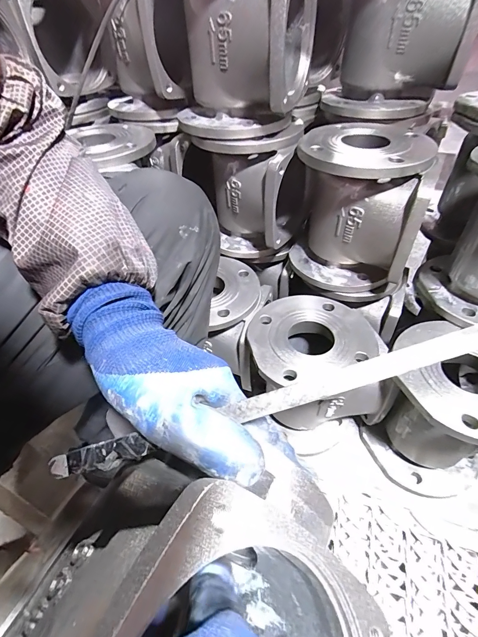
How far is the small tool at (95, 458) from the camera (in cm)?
18.2
